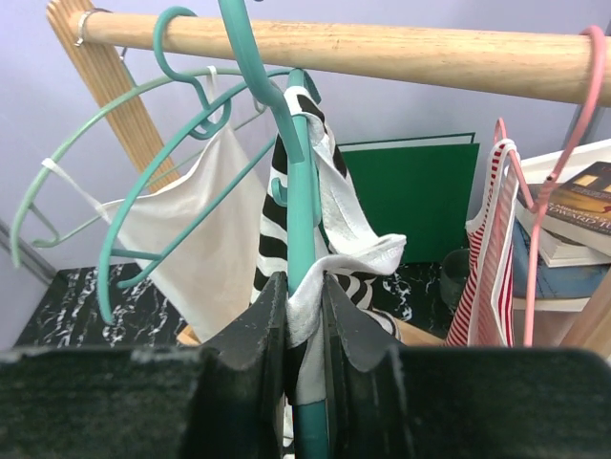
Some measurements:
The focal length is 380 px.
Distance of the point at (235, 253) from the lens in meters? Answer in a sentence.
The camera sees the point at (235, 253) at a depth of 0.643 metres.

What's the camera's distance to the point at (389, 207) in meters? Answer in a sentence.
The camera sees the point at (389, 207) at a depth of 0.697 metres.

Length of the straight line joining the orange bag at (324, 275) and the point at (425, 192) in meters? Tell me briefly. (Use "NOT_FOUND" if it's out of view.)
NOT_FOUND

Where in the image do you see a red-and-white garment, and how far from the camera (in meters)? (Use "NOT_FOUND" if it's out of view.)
(482, 258), 0.366 metres

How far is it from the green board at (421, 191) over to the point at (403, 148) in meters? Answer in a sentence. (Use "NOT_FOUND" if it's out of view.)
The direct distance between the green board at (421, 191) and the point at (403, 148) works out to 0.095 metres.

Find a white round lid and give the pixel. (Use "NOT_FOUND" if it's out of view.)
NOT_FOUND

